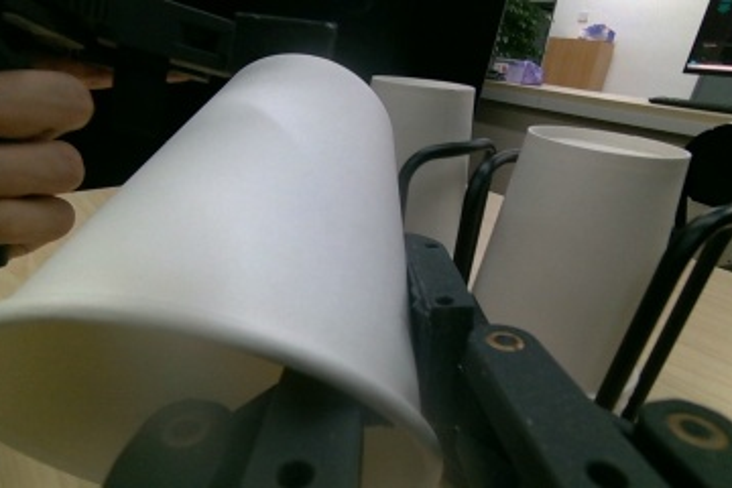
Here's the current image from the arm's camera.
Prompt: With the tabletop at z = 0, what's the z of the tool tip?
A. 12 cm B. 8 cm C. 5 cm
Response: A. 12 cm

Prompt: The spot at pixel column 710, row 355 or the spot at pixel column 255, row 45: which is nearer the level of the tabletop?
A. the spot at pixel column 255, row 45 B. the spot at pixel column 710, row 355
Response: B. the spot at pixel column 710, row 355

